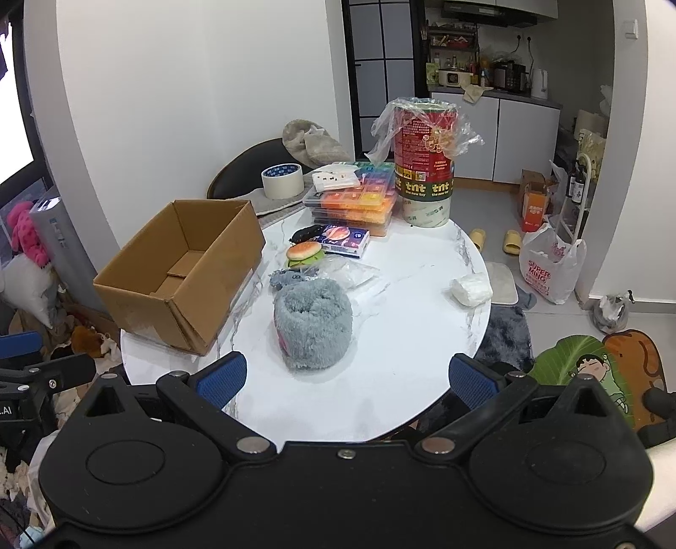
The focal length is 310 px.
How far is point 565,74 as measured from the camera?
1.699 meters

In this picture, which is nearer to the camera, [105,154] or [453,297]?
[453,297]

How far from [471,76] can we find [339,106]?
57.25 inches

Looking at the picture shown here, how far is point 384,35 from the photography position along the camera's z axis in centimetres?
200.1

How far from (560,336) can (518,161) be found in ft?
4.673

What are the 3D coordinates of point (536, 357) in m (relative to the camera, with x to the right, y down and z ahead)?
(0.762, 0.314, 1.074)

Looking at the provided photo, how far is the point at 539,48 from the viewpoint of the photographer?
165.7 centimetres

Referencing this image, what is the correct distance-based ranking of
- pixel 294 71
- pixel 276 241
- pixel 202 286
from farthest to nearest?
pixel 294 71, pixel 276 241, pixel 202 286

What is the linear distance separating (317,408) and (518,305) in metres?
1.274

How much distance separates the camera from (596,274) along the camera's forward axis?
1.096 m

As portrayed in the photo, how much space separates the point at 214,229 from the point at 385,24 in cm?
254.1

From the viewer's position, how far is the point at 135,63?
0.577 metres

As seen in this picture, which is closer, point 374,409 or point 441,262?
point 374,409

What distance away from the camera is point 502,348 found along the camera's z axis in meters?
1.112

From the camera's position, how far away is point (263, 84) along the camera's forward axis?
915mm

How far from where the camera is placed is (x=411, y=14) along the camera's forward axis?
71.55 inches

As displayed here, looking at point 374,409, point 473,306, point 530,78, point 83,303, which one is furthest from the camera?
point 530,78

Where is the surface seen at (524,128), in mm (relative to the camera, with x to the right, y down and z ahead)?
(1256, -1067, 1781)

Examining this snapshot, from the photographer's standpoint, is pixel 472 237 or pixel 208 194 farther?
pixel 472 237

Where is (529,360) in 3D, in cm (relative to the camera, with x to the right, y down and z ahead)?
(71.0, 31.8, 104.7)

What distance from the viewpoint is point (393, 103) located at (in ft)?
1.369

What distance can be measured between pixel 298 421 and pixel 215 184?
977 mm

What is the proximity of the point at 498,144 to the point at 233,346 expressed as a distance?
2248mm
